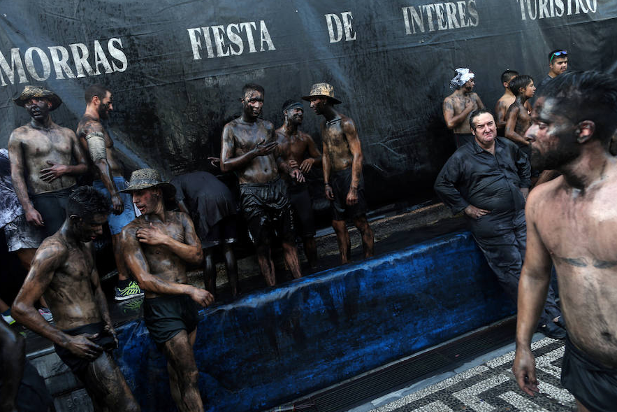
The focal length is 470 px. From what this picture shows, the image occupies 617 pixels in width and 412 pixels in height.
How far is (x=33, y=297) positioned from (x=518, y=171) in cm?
444

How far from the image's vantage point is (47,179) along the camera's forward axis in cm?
467

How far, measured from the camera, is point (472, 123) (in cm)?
465

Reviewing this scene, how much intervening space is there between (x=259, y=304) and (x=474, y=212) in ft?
7.52

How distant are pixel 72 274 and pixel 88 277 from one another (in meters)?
0.14

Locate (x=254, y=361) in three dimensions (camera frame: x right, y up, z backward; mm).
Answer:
(-450, -1303, -3907)

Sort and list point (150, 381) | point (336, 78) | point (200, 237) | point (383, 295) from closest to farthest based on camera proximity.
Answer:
point (150, 381), point (383, 295), point (200, 237), point (336, 78)

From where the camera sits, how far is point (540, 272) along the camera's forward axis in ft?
7.48

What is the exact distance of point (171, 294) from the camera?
3.26m

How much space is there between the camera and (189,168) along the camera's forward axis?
18.4ft

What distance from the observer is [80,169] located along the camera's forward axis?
15.8 feet

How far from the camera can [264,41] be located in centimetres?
580

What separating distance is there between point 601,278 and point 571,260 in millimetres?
140

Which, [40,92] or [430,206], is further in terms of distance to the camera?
[430,206]

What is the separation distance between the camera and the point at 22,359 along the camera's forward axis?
2339 mm

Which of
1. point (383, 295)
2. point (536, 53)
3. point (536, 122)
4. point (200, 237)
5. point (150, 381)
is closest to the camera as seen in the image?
point (536, 122)

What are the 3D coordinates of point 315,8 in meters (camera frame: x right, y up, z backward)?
(0.09, 2.56, -6.07)

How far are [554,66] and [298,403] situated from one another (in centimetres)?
634

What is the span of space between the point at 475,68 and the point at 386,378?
5.16m

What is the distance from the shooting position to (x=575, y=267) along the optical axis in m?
2.01

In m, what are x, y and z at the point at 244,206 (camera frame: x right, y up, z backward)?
(-0.69, 0.00, -5.04)

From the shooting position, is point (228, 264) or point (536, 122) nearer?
point (536, 122)

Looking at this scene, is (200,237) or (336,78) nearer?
(200,237)
